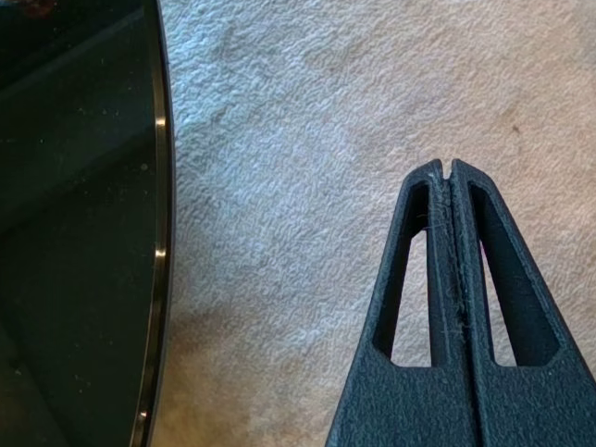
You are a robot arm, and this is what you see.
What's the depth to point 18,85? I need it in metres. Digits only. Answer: 0.256
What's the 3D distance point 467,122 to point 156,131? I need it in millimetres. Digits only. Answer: 496
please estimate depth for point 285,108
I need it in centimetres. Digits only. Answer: 69.5
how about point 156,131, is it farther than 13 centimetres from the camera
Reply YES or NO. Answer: YES
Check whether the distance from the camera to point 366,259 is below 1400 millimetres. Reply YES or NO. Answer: YES
